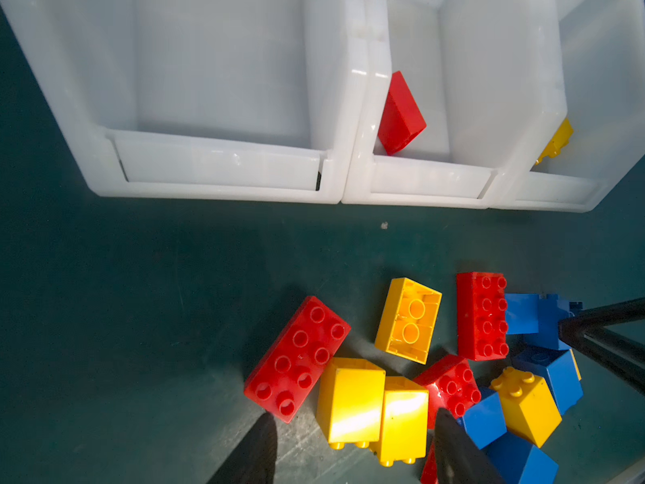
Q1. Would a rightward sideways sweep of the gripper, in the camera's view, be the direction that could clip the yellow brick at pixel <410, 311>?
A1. yes

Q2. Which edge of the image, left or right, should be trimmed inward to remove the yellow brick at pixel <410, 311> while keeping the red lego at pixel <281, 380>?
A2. right

